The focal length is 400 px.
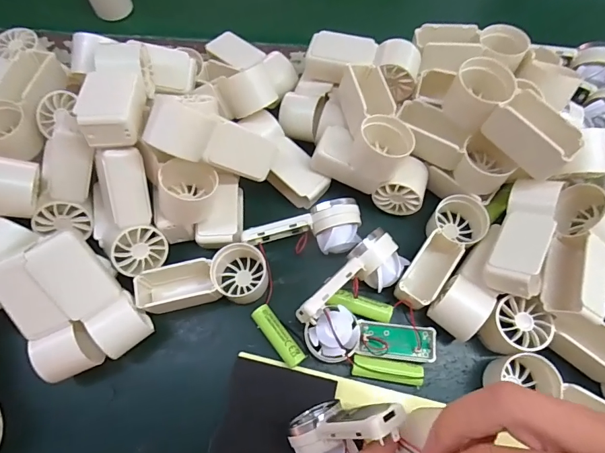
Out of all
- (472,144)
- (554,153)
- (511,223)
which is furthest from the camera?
(472,144)

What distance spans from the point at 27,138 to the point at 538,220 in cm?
38.4

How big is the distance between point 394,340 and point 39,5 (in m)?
0.756

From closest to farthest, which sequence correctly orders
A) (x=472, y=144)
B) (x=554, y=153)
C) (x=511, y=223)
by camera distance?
(x=554, y=153), (x=511, y=223), (x=472, y=144)

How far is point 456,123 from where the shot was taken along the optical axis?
0.296 meters

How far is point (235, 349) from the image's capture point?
29.8 centimetres

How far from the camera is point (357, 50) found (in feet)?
1.093

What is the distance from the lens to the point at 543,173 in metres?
0.264

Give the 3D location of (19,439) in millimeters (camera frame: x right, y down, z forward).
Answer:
(-199, 151, 282)

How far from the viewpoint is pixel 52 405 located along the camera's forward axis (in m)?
0.289

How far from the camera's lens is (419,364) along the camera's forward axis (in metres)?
0.284

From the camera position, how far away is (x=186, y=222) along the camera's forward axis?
12.01 inches

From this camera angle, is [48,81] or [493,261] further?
[48,81]

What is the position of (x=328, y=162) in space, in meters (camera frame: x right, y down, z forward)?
(0.020, -0.050, 0.309)

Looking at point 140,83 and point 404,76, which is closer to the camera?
point 140,83

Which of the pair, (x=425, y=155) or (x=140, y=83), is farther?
(x=425, y=155)

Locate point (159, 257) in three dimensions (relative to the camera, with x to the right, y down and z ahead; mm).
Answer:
(-109, 23, 305)

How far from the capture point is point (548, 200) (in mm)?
277

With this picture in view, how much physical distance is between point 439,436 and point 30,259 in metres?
0.252

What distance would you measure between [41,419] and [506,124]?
0.384 meters

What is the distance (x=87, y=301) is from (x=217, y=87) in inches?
7.35

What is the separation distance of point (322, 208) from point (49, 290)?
0.193 m

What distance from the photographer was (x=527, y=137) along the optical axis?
25.8cm
